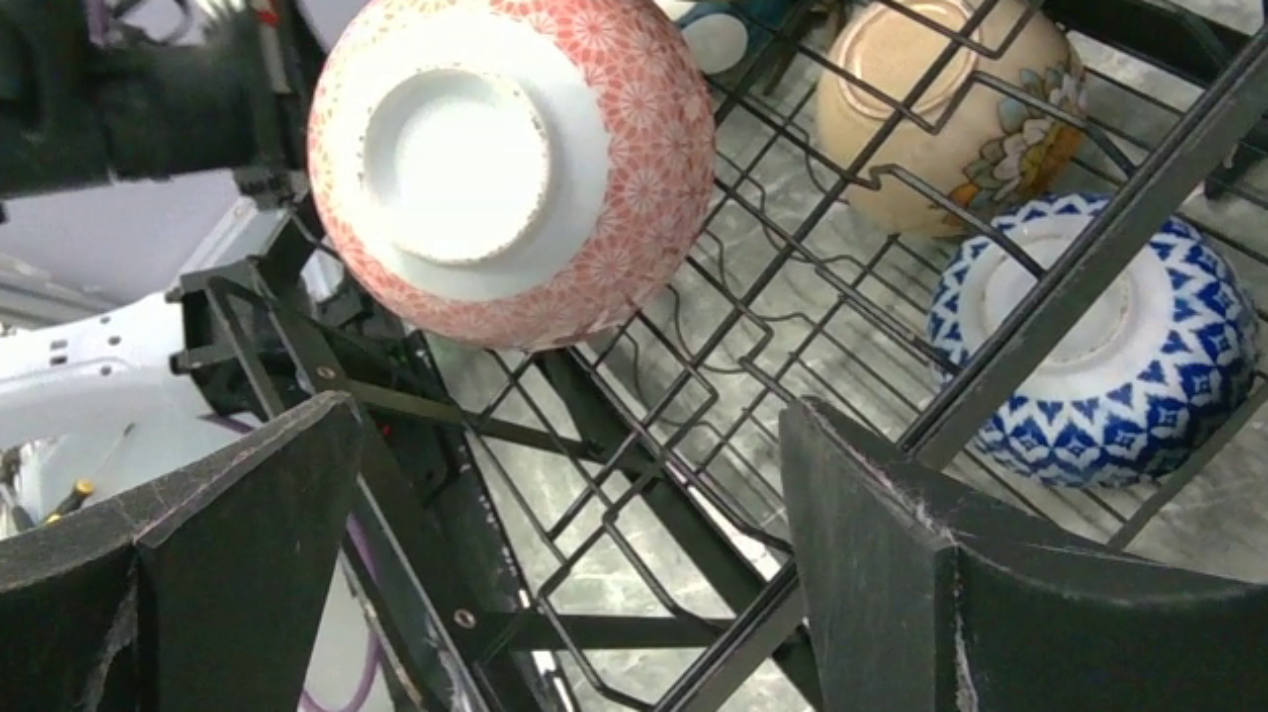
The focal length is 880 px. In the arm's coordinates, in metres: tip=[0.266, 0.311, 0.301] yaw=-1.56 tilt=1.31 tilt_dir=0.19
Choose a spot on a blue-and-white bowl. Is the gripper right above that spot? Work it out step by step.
Blue-and-white bowl: pixel (1143, 381)
Going straight down, the gripper lands at: (992, 556)
Gap right in the picture: about 0.073 m
Gap up in the picture: about 0.046 m
Picture right, in the arm's axes = (cos(yaw), sin(yaw)) = (cos(-1.56), sin(-1.56)) = (0.011, -1.000)
Picture up, in the arm's axes = (-sin(yaw), cos(yaw)) = (1.000, 0.011)
Move = gap right * picture right + gap up * picture up = 0.073 * (0.011, -1.000) + 0.046 * (1.000, 0.011) = (0.047, -0.072) m
New position = tip + move = (0.266, 0.311) + (0.047, -0.072) = (0.313, 0.239) m
Length of the move = sqrt(0.047^2 + (-0.072)^2) = 0.086 m
Lined up (within 0.02 m)? 0.086 >= 0.02, so no
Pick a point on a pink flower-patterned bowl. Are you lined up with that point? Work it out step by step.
Pink flower-patterned bowl: pixel (512, 142)
Going straight down, the gripper lands at: (992, 556)
Gap right in the picture: about -0.029 m
Gap up in the picture: about 0.072 m
Picture right, in the arm's axes = (cos(yaw), sin(yaw)) = (cos(-1.56), sin(-1.56)) = (0.011, -1.000)
Picture up, in the arm's axes = (-sin(yaw), cos(yaw)) = (1.000, 0.011)
Move = gap right * picture right + gap up * picture up = -0.029 * (0.011, -1.000) + 0.072 * (1.000, 0.011) = (0.072, 0.030) m
New position = tip + move = (0.266, 0.311) + (0.072, 0.030) = (0.338, 0.341) m
Length of the move = sqrt(0.072^2 + 0.030^2) = 0.078 m
Lined up (within 0.02 m)? 0.078 >= 0.02, so no
